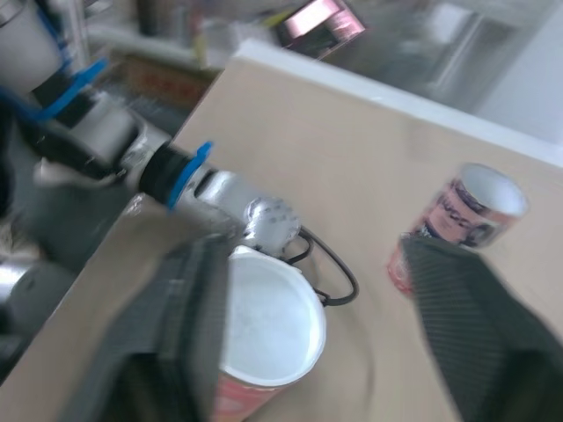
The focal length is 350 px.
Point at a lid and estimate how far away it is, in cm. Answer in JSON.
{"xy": [276, 324], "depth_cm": 18.1}
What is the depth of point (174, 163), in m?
0.32
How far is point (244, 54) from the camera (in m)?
0.66
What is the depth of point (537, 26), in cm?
89.4
